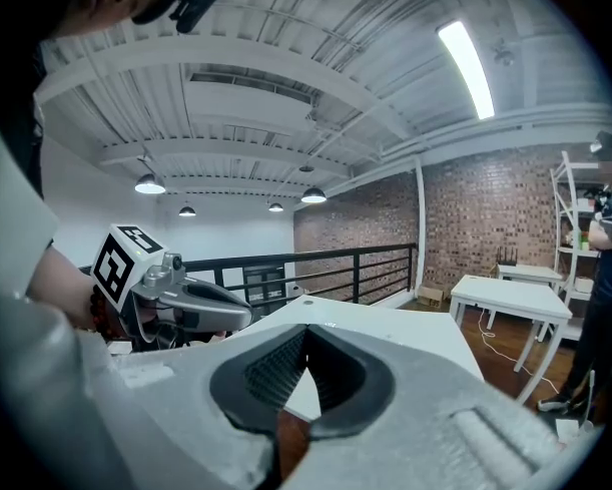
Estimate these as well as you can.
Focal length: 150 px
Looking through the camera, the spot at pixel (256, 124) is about 5.9 feet away.
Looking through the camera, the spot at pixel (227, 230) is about 19.3 feet away.
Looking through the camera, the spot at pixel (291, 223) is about 23.6 feet away.
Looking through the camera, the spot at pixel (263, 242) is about 21.6 feet away.
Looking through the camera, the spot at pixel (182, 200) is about 16.3 feet away.
